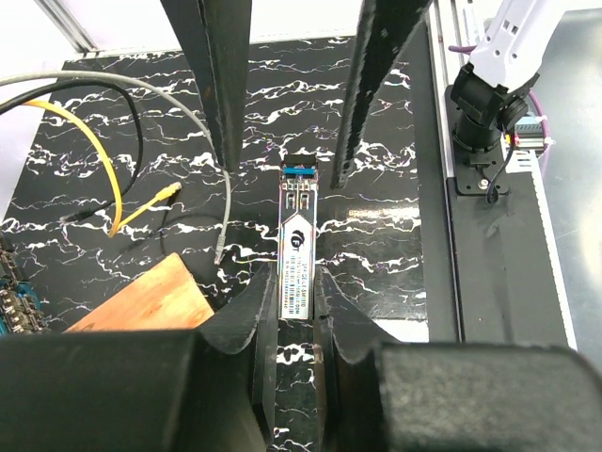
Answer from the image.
Operator: Depth-wise, which is further back, the spot at 180,322 or the spot at 290,284? Tell me briefly.
Robot: Probably the spot at 180,322.
Operator: What distance is the spot at 376,63 from the camera at (millimeters)? No need to be exact. Tell me briefly.
Robot: Around 98 millimetres.
Operator: Please give distance of the spot at 376,63 from the spot at 553,217. I need it in millimeters. No need to be exact. Tell me briefly.
Robot: approx 523 millimetres
Operator: What's the depth of the spot at 439,137 in this frame (millimeters)? No need to be exact. Tell me briefly.
Robot: Its depth is about 580 millimetres.
Operator: The spot at 548,231 vs the spot at 239,84: is the first one farther from the camera? (yes/no)
Robot: Yes.
Operator: What's the straight distance from the spot at 290,284 over to the spot at 439,137 (millimeters)? No need to be exact. Tell me briefly.
Robot: Looks like 529 millimetres.
Operator: Estimate the distance between the camera and the spot at 553,217. I need it in millimeters. No need to be exact. Tell me briefly.
Robot: Depth: 504 millimetres.
Operator: Find the real distance, not the image one, between the spot at 548,231 and the spot at 239,84. I need it in millimeters. No need to be exact. Tell me briefly.
Robot: About 517 millimetres, straight-line.
